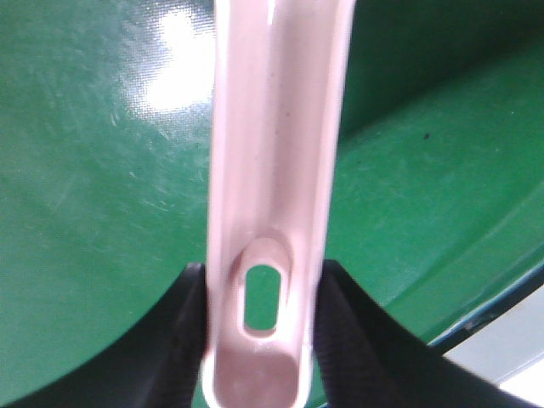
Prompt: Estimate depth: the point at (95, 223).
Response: I'd estimate 23 centimeters.

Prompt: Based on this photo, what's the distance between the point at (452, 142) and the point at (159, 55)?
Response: 13 centimeters or so.

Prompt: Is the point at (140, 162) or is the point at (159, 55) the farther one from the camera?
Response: The point at (140, 162), I'd say.

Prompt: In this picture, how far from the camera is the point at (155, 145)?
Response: Maybe 20 centimeters.

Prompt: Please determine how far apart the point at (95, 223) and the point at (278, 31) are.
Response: Somewhere around 16 centimeters.

